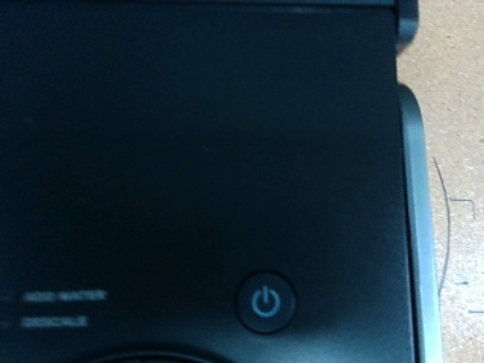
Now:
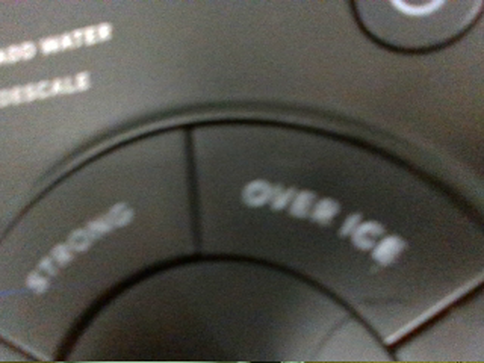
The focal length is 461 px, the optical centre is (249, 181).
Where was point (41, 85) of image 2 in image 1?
[55, 319]
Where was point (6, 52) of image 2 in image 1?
[34, 295]
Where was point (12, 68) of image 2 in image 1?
[37, 306]
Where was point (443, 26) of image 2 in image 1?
[274, 324]
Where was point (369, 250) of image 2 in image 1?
out of view
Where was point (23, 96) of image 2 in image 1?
[42, 324]
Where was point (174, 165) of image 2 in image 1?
out of view
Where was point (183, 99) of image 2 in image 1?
[142, 340]
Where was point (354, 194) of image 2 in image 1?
out of view
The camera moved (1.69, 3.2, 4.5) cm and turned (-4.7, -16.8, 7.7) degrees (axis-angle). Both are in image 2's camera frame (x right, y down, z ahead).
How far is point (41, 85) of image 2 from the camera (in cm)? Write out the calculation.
Same point in image 1: (55, 319)
Lens distortion: small
With the camera's turn undone = (55, 319) rotated by (4.7, 16.8, -7.7) degrees = (218, 285)
Parallax in y = 285 − 85 = 200 px
Pixels from centre = 285 − 181 = 104 px
Depth = (focal length × move down − pixels from centre × move ahead) ÷ parallax = (461 × 3.2 − 104 × 4.5) ÷ 200 = (1475.2 − 468) ÷ 200 = 1007.2 ÷ 200 = 5.0 cm
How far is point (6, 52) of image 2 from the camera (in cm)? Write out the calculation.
Same point in image 1: (34, 295)
Lens distortion: small
With the camera's turn undone = (34, 295) rotated by (4.7, 16.8, -7.7) degrees = (197, 264)
Parallax in y = 264 − 52 = 212 px
Pixels from centre = 264 − 181 = 83 px
Depth = (focal length × move down − pixels from centre × move ahead) ÷ parallax = (461 × 3.2 − 83 × 4.5) ÷ 212 = (1475.2 − 373.5) ÷ 212 = 1101.7 ÷ 212 = 5.2 cm
